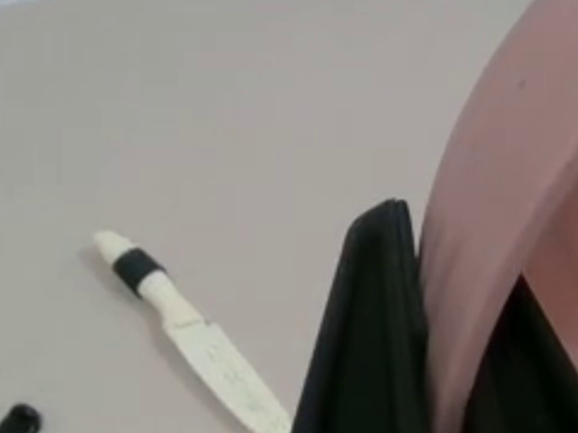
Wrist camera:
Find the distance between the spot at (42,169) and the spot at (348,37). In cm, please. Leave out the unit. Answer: 33.8
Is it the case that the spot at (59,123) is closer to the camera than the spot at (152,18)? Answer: Yes
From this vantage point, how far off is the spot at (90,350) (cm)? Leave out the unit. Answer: 45.3
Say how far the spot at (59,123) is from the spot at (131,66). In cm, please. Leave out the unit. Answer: 11.0
